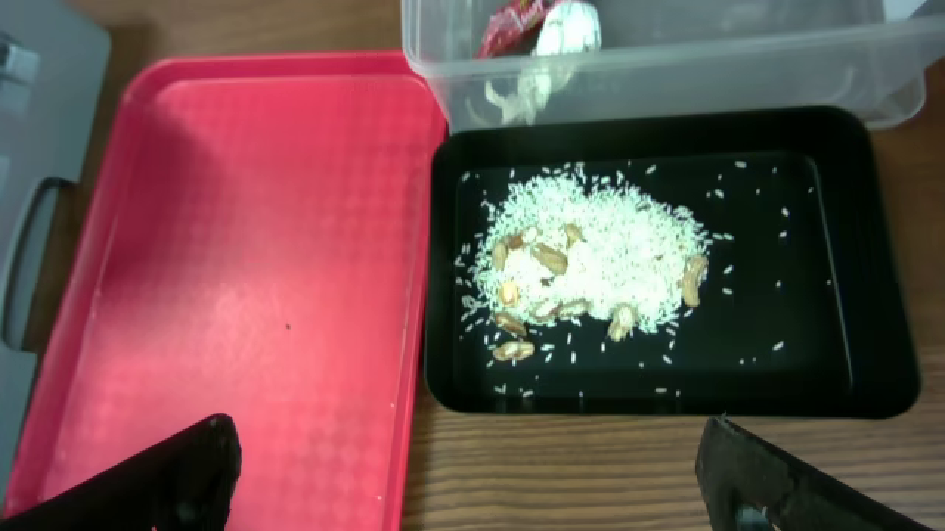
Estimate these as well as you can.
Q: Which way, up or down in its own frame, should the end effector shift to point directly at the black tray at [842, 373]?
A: down
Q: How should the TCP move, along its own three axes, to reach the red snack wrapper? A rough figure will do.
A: 32 mm to the right, then 85 mm up, then 339 mm forward
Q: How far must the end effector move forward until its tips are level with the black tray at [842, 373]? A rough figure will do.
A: 166 mm
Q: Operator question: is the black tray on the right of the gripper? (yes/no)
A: yes
